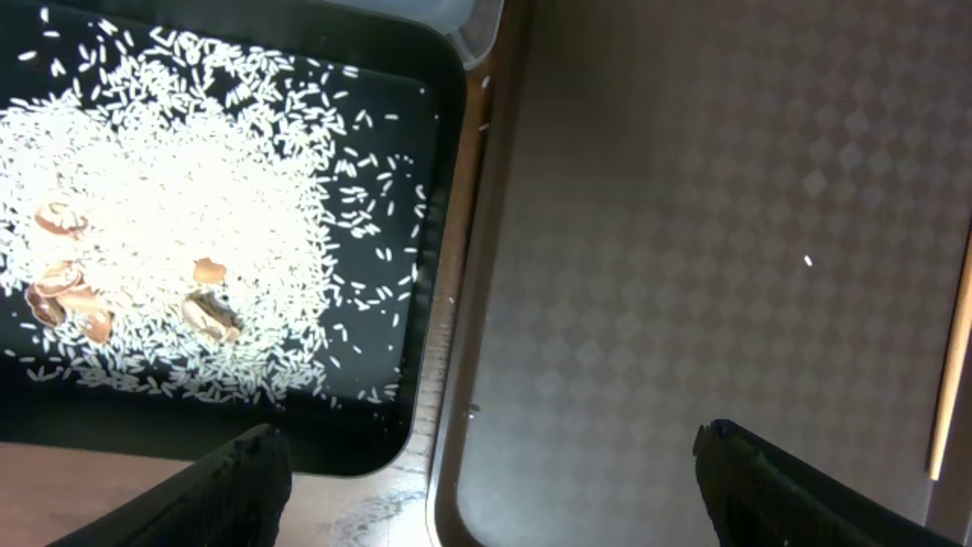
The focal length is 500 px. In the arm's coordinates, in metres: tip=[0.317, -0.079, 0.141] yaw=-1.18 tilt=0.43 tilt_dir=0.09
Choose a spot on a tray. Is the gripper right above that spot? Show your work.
Tray: pixel (345, 433)
Where the gripper would land: (446, 329)
Offset right in the image: about -0.048 m
Offset up in the image: about -0.049 m
Image right, in the arm's axes = (cos(yaw), sin(yaw)) = (cos(-1.18), sin(-1.18)) = (0.381, -0.925)
Image up, in the arm's axes = (-sin(yaw), cos(yaw)) = (0.925, 0.381)
Move = offset right * image right + offset up * image up = -0.048 * (0.381, -0.925) + (-0.049) * (0.925, 0.381) = (-0.064, 0.026) m
Goal = tip + move = (0.317, -0.079) + (-0.064, 0.026) = (0.253, -0.053) m
Distance to move = sqrt((-0.064)^2 + 0.026^2) = 0.069 m
Lined up (within 0.02 m)? 0.069 >= 0.02, so no
